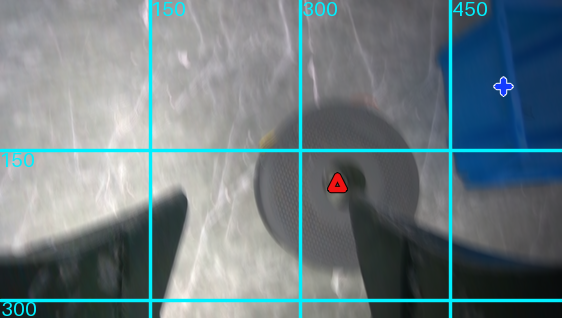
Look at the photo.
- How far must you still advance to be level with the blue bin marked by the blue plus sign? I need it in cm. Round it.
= 21
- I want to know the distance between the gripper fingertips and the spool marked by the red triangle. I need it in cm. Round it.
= 27
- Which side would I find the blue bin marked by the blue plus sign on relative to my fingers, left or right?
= right
